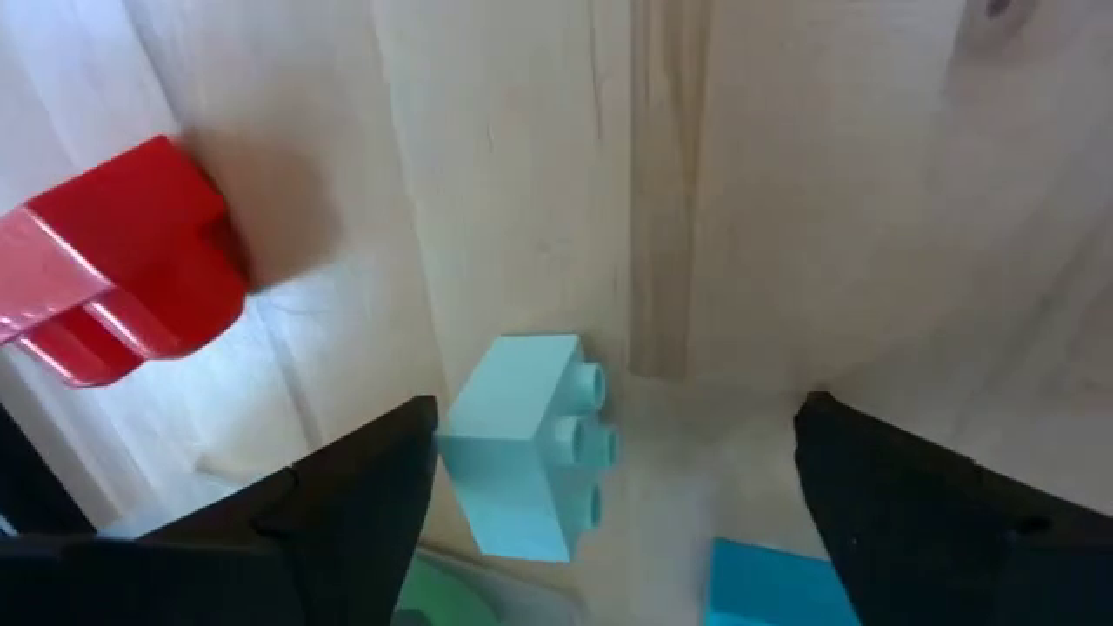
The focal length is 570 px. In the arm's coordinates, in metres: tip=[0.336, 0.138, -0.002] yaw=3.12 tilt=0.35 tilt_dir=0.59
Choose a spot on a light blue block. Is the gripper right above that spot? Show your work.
Light blue block: pixel (520, 442)
Spot straight below the gripper: (613, 416)
Error right in the picture ~ -0.011 m
Error up in the picture ~ 0.009 m (as if seen from straight overhead; perspective puts the point's pixel below the landing spot)
Picture right, in the arm's axes = (cos(yaw), sin(yaw)) = (cos(3.12), sin(3.12)) = (-1.000, 0.022)
Picture up, in the arm's axes = (-sin(yaw), cos(yaw)) = (-0.022, -1.000)
Move = error right * picture right + error up * picture up = -0.011 * (-1.000, 0.022) + 0.009 * (-0.022, -1.000) = (0.011, -0.009) m
Target = tip + move = (0.336, 0.138) + (0.011, -0.009) = (0.347, 0.129) m
Distance to move = sqrt(0.011**2 + (-0.009)**2) = 0.014 m
Lined up (within 0.02 m)? 0.014 < 0.02, so yes
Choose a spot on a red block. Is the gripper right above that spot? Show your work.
Red block: pixel (120, 261)
Spot straight below the gripper: (613, 416)
Error right in the picture ~ -0.091 m
Error up in the picture ~ 0.029 m
Picture right, in the arm's axes = (cos(yaw), sin(yaw)) = (cos(3.12), sin(3.12)) = (-1.000, 0.022)
Picture up, in the arm's axes = (-sin(yaw), cos(yaw)) = (-0.022, -1.000)
Move = error right * picture right + error up * picture up = -0.091 * (-1.000, 0.022) + 0.029 * (-0.022, -1.000) = (0.090, -0.031) m
Target = tip + move = (0.336, 0.138) + (0.090, -0.031) = (0.426, 0.107) m
Distance to move = sqrt(0.090**2 + (-0.031)**2) = 0.095 m
Lined up (within 0.02 m)? 0.095 >= 0.02, so no
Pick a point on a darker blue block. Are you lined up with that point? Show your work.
Darker blue block: pixel (776, 583)
Spot straight below the gripper: (613, 416)
Error right in the picture ~ 0.038 m
Error up in the picture ~ -0.042 m
Picture right, in the arm's axes = (cos(yaw), sin(yaw)) = (cos(3.12), sin(3.12)) = (-1.000, 0.022)
Picture up, in the arm's axes = (-sin(yaw), cos(yaw)) = (-0.022, -1.000)
Move = error right * picture right + error up * picture up = 0.038 * (-1.000, 0.022) + (-0.042) * (-0.022, -1.000) = (-0.037, 0.043) m
Target = tip + move = (0.336, 0.138) + (-0.037, 0.043) = (0.299, 0.181) m
Distance to move = sqrt((-0.037)**2 + 0.043**2) = 0.057 m
Lined up (within 0.02 m)? 0.057 >= 0.02, so no
